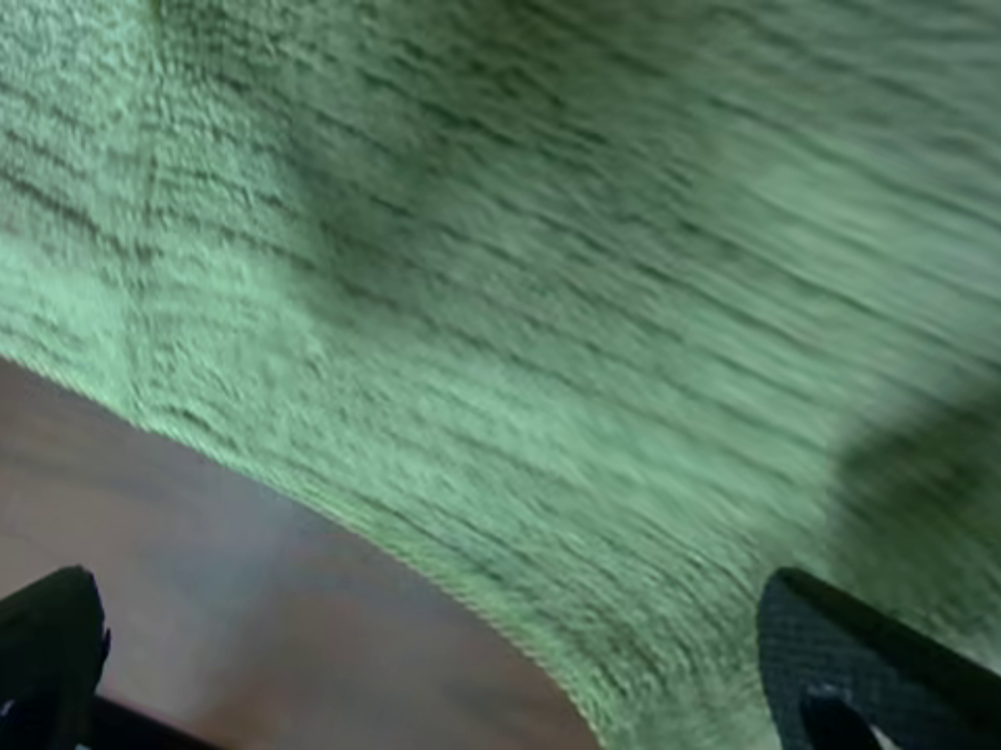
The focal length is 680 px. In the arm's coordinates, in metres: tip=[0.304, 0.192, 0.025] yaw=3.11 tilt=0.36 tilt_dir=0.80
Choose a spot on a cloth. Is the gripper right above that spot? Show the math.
Cloth: at (595, 280)
Where the gripper would land: (471, 438)
Error right in the picture ≈ 0.016 m
Error up in the picture ≈ 0.038 m
Picture right, in the arm's axes = (cos(yaw), sin(yaw)) = (cos(3.11), sin(3.11)) = (-1.000, 0.032)
Picture up, in the arm's axes = (-sin(yaw), cos(yaw)) = (-0.032, -1.000)
Move = error right × picture right + error up × picture up = 0.016 × (-1.000, 0.032) + 0.038 × (-0.032, -1.000) = (-0.017, -0.037) m
New position = tip + move = (0.304, 0.192) + (-0.017, -0.037) = (0.287, 0.155) m
Length of the move = √((-0.017)² + (-0.037)²) = 0.041 m
Lined up (within 0.02 m)? 0.041 ≥ 0.02, so no
